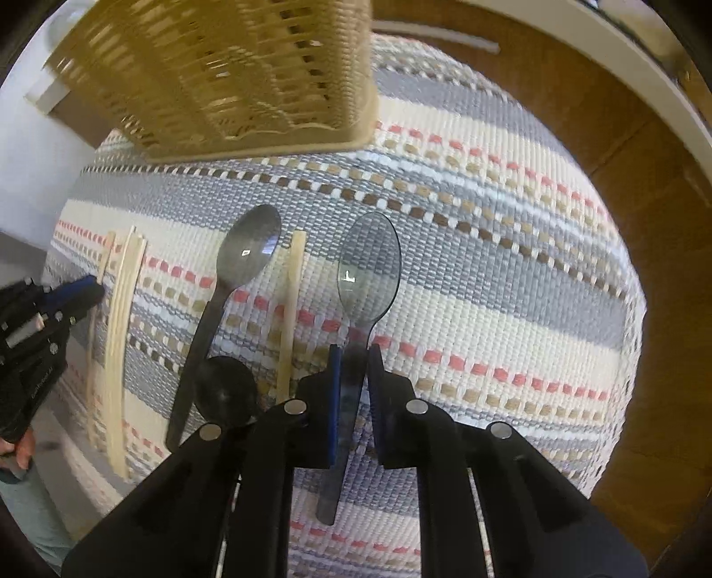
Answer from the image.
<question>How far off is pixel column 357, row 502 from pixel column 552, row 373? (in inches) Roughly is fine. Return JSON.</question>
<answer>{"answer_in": 5}</answer>
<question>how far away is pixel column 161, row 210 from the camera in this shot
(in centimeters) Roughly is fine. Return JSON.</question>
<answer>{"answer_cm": 15}</answer>
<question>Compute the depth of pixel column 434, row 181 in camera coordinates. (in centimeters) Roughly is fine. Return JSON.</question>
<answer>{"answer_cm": 14}</answer>
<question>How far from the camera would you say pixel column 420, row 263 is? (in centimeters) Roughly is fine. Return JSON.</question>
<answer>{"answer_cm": 14}</answer>
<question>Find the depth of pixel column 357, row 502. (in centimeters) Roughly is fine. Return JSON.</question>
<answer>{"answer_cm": 12}</answer>
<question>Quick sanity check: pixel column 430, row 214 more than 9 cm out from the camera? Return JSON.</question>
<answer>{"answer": true}</answer>
